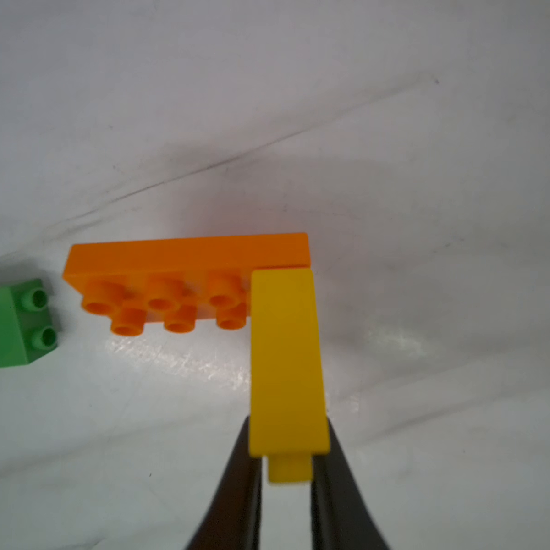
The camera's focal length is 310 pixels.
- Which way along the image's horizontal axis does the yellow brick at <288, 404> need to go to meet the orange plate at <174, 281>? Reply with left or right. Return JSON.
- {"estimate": "left"}
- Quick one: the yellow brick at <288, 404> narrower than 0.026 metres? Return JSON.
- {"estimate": true}
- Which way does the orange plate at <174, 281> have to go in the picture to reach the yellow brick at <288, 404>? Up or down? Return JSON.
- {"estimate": "down"}
